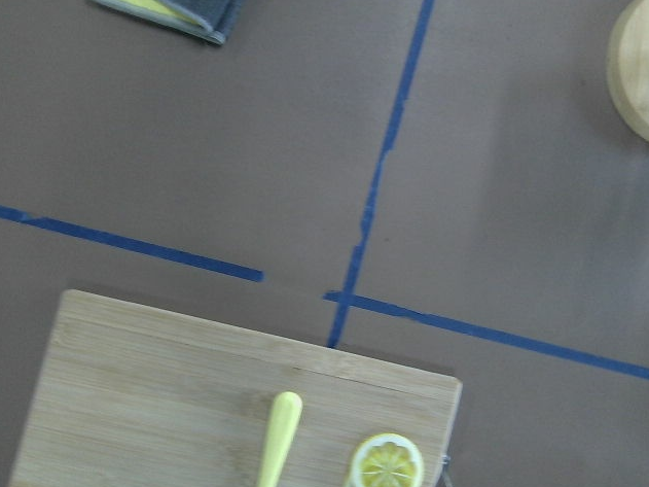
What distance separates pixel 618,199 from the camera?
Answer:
425mm
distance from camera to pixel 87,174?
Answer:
388mm
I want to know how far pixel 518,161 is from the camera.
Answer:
417mm
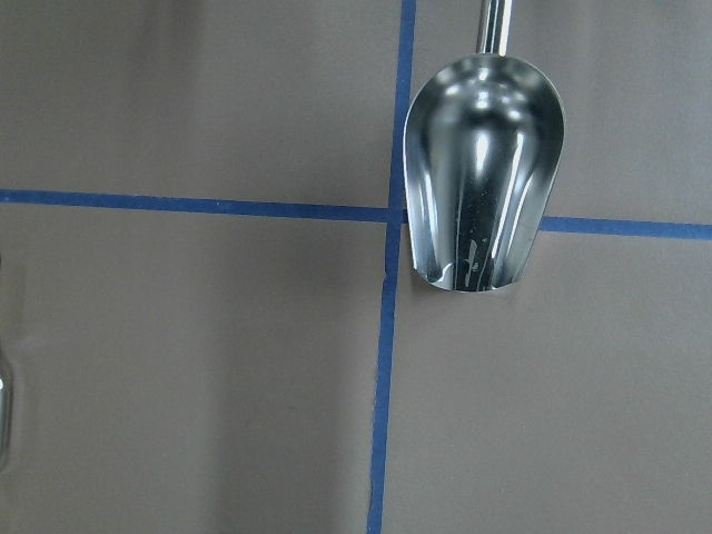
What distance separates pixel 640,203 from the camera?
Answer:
345mm
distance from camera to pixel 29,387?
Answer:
377mm
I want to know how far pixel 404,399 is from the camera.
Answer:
354mm
